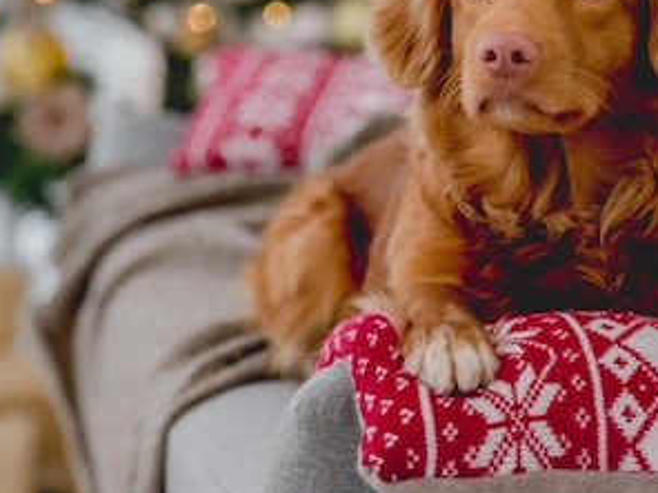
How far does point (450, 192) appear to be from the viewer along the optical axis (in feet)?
5.40

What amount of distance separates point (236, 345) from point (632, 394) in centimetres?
80

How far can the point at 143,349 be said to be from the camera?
2.29 meters

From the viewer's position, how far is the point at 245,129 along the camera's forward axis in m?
3.05

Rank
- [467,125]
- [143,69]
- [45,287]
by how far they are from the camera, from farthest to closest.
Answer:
1. [45,287]
2. [143,69]
3. [467,125]

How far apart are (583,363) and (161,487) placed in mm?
752

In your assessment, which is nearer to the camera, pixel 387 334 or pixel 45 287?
pixel 387 334

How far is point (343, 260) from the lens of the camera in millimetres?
2068

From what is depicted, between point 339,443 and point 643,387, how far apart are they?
0.82 feet

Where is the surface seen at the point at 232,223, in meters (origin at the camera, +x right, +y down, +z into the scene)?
(-0.15, -0.04, 2.70)

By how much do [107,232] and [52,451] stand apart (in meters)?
0.80

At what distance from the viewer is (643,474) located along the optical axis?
1.38 metres

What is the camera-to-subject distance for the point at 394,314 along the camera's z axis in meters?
1.54

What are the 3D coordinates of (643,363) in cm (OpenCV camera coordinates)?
(25, 9, 141)

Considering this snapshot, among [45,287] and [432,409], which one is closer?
[432,409]

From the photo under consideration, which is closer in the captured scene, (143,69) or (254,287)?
(254,287)

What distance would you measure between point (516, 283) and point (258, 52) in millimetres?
1678

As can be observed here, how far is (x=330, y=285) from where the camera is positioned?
6.67ft

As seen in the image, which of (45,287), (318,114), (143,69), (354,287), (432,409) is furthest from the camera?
(45,287)

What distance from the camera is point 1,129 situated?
13.1ft

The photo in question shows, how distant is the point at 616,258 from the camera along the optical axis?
5.26 ft

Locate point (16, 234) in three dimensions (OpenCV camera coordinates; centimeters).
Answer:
(-79, -3, 450)

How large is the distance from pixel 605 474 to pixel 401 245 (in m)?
0.38
